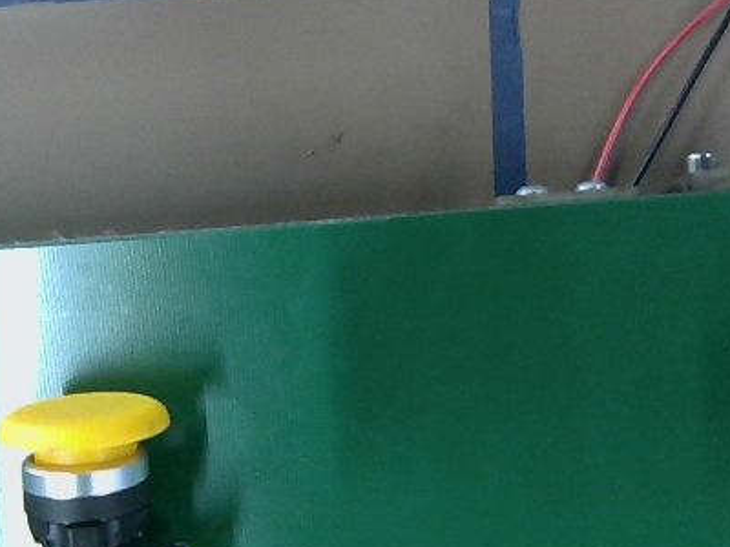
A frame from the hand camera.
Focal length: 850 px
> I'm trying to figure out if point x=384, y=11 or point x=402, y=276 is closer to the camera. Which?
Point x=402, y=276
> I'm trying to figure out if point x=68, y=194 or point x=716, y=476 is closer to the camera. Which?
Point x=716, y=476
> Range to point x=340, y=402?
21.2 centimetres
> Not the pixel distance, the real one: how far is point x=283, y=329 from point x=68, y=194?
11.5 centimetres
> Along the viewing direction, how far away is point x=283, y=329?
21.2 centimetres
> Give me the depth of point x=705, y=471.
21.0 centimetres
